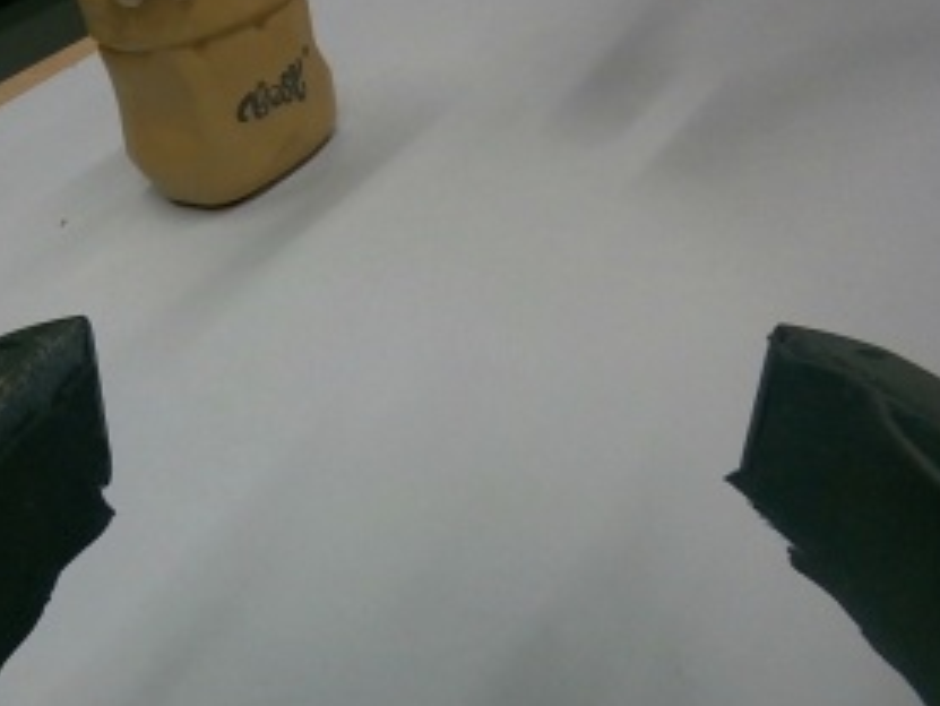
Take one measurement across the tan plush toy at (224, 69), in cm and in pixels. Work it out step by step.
Physical size ~ 7.3 cm
Edge pixels: (119, 103), (313, 42)
Apparent size = sqrt((313 - 119)**2 + (103 - 42)**2) = 203 px
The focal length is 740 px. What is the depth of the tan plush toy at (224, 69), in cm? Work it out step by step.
Distance from the camera = focal length * physical size / apparent size = 740 * 7.3 / 203 = 26.6 cm
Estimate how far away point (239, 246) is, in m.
0.258
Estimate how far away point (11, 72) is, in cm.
157.7
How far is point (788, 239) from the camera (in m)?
0.209
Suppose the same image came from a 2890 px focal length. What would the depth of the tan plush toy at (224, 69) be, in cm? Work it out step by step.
Distance from the camera = focal length * physical size / apparent size = 2890 * 7.3 / 203 = 103.9 cm
